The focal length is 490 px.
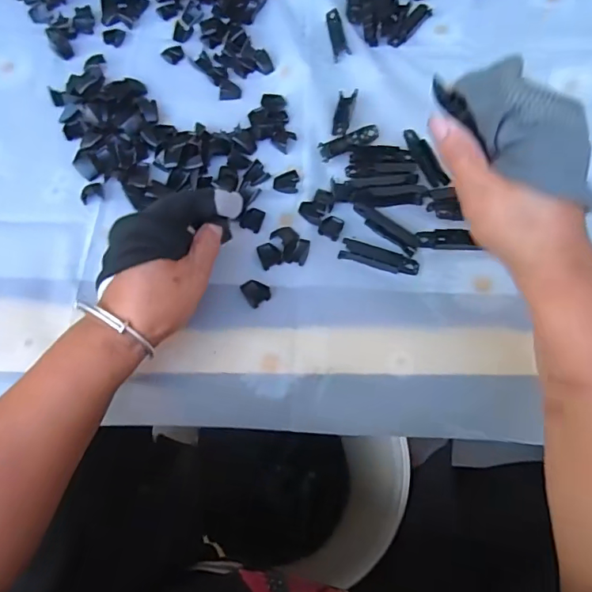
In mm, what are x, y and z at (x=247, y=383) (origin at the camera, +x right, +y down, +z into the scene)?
(-38, 67, 375)

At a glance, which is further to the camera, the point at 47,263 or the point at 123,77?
the point at 123,77

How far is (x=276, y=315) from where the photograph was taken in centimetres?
39.6

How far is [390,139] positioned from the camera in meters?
0.467

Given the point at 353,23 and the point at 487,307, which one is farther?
the point at 353,23

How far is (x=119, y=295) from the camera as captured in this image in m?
0.317

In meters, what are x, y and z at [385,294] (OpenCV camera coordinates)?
(0.071, -0.001, 0.406)

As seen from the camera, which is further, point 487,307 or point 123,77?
point 123,77

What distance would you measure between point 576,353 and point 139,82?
0.445 meters

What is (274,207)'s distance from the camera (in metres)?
0.434

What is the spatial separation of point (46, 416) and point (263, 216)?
238 millimetres

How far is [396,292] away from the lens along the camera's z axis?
40.8 cm

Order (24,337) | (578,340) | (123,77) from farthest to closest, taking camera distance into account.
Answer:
(123,77), (24,337), (578,340)

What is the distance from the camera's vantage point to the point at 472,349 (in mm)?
384

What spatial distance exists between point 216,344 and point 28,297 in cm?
15.9

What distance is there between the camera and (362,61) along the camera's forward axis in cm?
50.6

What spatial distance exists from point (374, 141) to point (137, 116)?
0.737 ft

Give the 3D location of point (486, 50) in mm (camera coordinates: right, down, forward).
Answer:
(191, -250, 520)

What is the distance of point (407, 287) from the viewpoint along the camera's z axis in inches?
16.17

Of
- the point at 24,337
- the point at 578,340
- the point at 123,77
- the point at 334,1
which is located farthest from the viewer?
the point at 334,1

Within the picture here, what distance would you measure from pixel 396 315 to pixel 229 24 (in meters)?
0.361

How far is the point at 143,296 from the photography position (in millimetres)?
312
